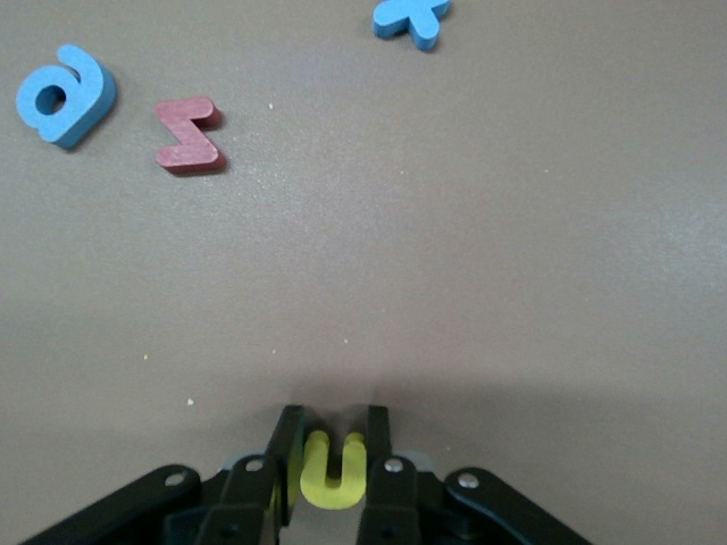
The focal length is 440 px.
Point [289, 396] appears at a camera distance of 6.3 inches.
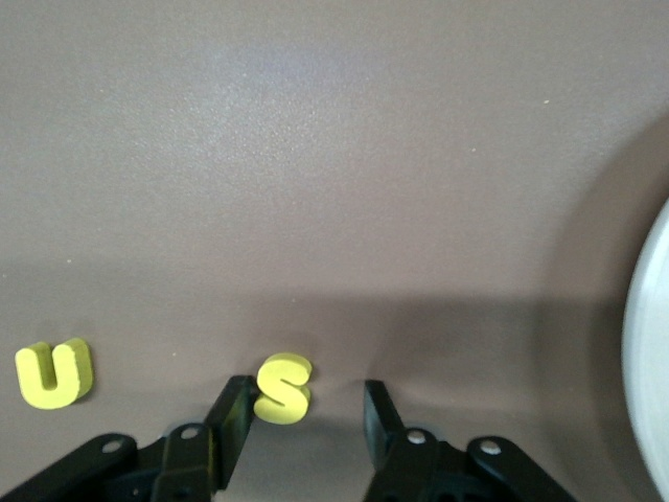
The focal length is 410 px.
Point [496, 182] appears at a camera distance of 5.8 inches.
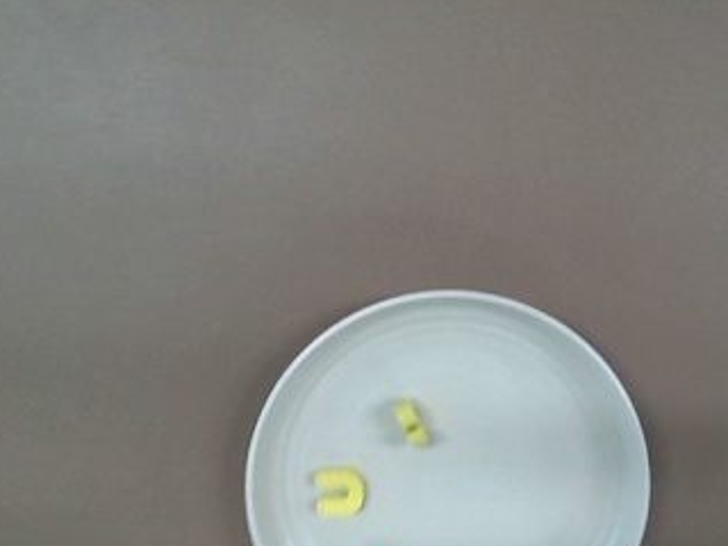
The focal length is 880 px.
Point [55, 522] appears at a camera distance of 18.2 inches.
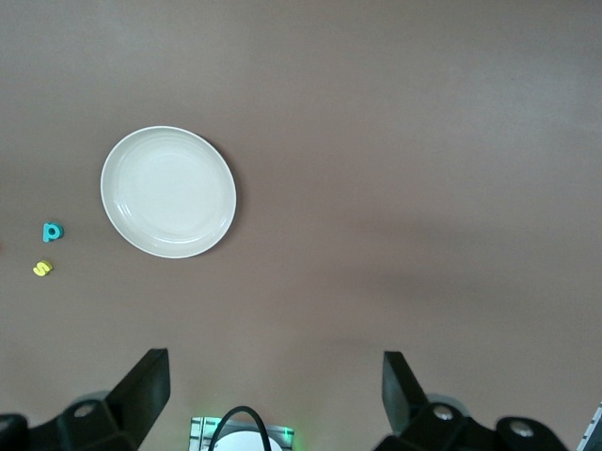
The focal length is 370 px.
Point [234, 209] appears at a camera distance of 21.4 inches.
